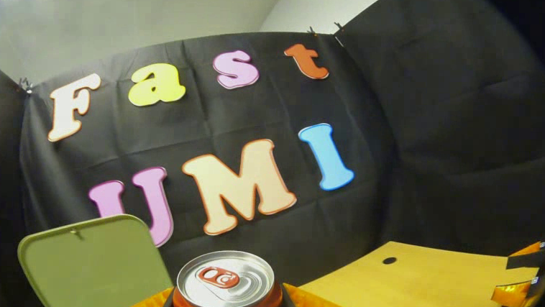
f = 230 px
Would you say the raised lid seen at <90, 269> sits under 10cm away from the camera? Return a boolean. False
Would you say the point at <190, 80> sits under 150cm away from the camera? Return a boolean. True
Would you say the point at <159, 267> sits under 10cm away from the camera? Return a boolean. False
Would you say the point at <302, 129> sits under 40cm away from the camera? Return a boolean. False
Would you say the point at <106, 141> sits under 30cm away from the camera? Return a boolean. False
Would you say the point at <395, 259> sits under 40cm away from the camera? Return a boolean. False
